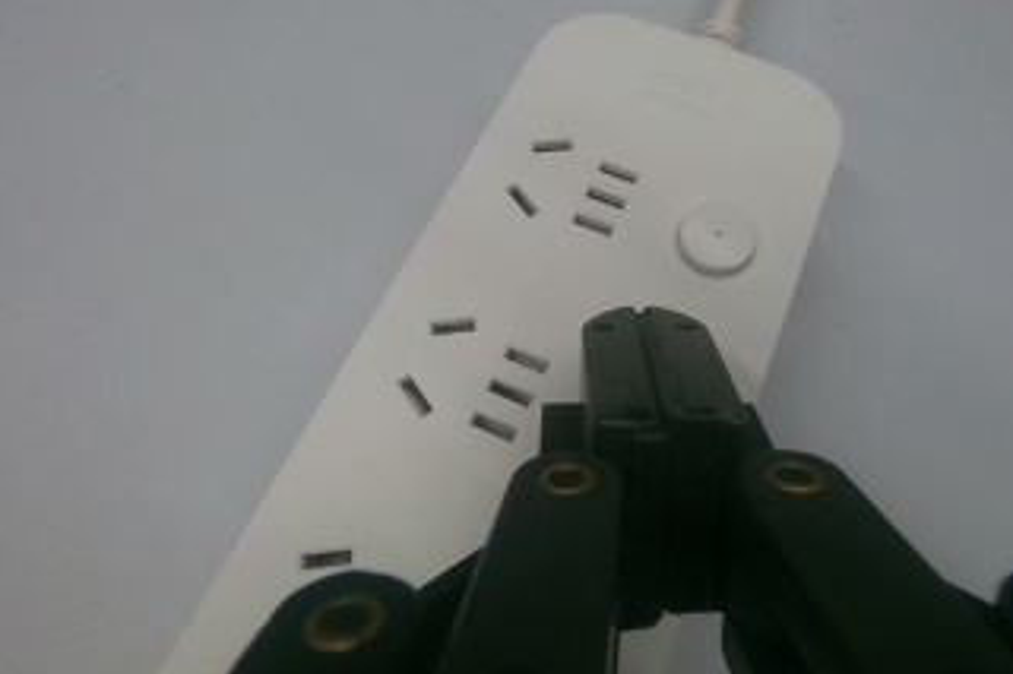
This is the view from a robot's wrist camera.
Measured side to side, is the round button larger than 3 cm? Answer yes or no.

no

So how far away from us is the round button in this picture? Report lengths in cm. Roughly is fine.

13

